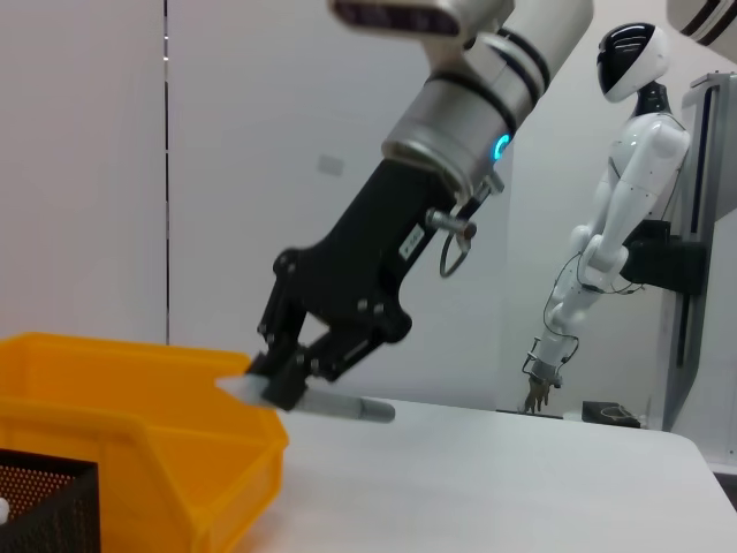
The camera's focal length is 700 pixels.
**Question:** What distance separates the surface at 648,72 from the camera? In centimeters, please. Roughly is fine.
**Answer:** 188 cm

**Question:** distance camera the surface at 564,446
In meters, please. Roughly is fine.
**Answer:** 0.69 m

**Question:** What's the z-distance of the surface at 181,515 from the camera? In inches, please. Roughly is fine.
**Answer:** 15 in

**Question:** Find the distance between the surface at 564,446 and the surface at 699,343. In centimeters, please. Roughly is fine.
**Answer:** 145 cm

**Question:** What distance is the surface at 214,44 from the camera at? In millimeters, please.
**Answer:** 801 mm

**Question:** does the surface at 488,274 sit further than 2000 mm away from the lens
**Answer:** no

